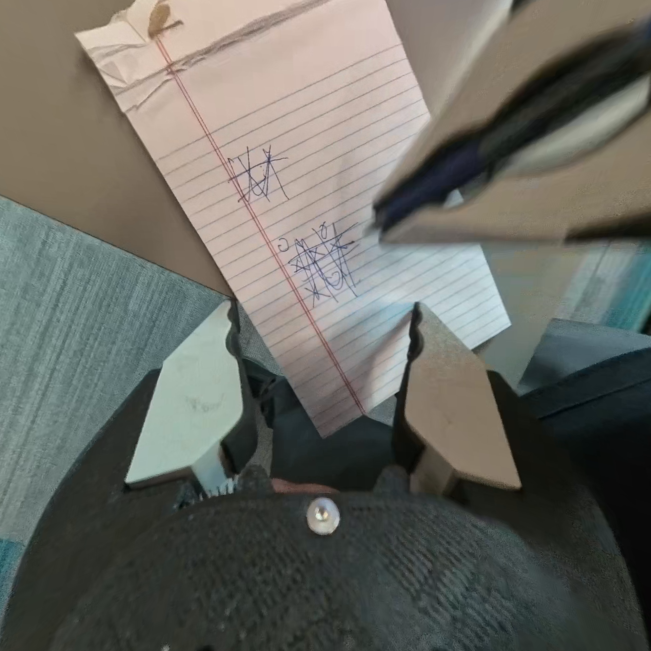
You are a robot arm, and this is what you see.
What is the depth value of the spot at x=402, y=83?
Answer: Roughly 13.5 centimeters
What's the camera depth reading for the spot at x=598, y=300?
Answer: Roughly 111.7 centimeters
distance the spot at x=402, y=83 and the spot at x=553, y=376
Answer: Roughly 20.3 centimeters
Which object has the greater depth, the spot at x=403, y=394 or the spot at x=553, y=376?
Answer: The spot at x=553, y=376
